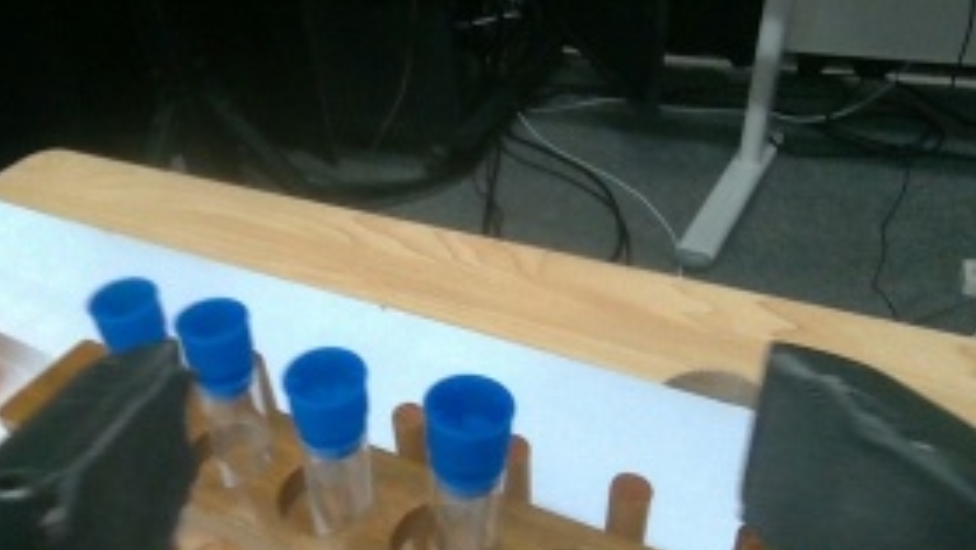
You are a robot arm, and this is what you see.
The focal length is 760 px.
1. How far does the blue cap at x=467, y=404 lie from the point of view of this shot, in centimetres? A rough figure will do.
14 cm
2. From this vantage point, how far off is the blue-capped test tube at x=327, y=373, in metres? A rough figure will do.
0.15 m
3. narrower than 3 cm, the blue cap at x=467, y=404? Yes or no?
yes
